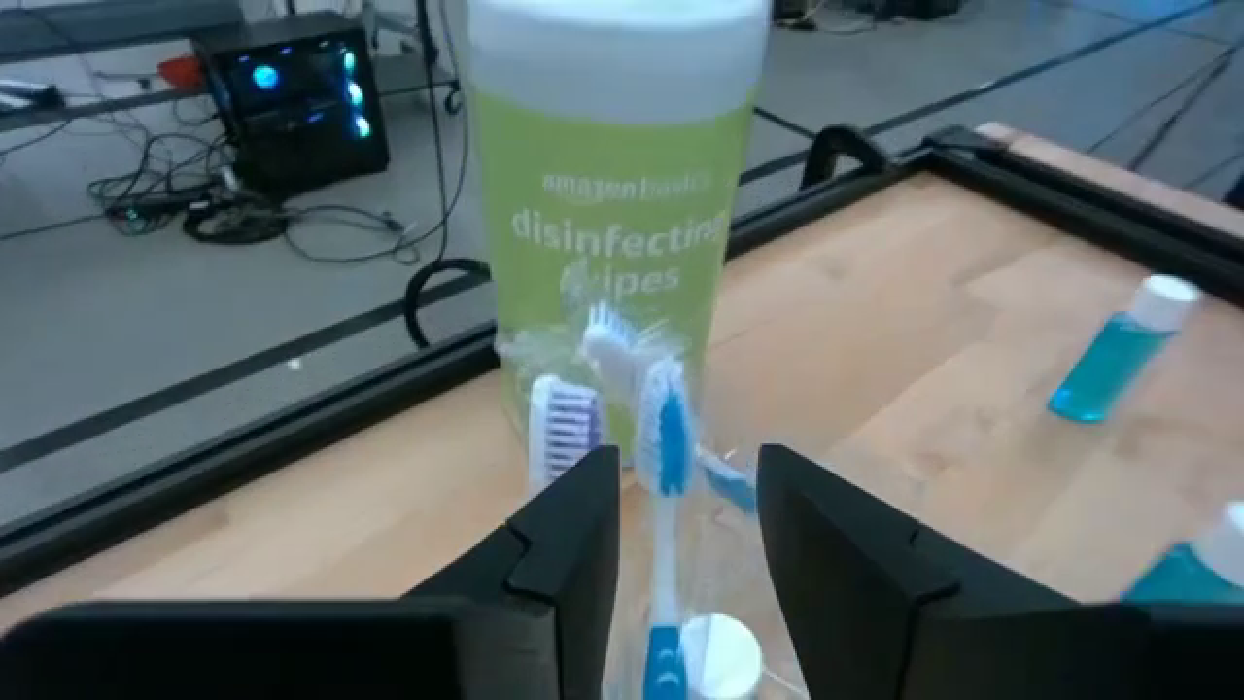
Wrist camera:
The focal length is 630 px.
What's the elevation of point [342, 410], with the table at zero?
0.019 m.
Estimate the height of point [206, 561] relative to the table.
0.000 m.
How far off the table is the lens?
0.262 m.
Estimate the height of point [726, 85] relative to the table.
0.190 m.
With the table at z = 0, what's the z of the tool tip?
0.174 m.
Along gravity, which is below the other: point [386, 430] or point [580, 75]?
Point [386, 430].
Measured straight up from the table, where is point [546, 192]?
0.154 m.
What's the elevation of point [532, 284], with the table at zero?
0.110 m.
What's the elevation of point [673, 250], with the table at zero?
0.131 m.
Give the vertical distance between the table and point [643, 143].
0.175 m.
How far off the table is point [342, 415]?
0.017 m.
